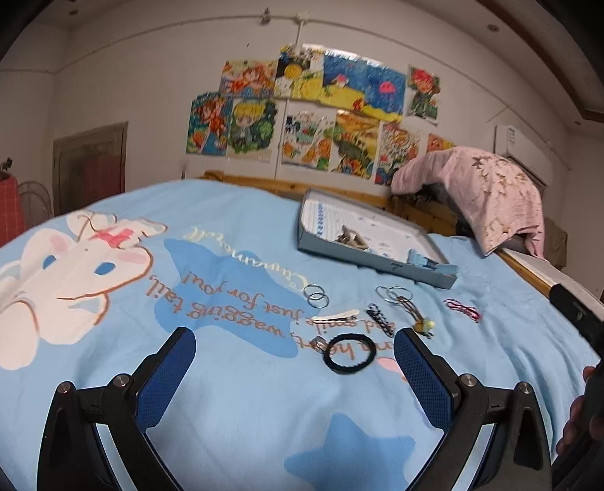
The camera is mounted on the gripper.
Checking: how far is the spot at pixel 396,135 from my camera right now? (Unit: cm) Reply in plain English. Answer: The spot at pixel 396,135 sits 123 centimetres from the camera.
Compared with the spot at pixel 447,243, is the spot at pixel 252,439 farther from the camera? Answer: No.
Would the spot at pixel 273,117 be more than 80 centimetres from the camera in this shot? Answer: Yes.
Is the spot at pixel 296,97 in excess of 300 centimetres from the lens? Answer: No.
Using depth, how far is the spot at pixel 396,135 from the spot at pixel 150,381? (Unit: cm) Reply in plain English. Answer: Going straight from the spot at pixel 396,135 to the spot at pixel 150,381 covers 150 centimetres.
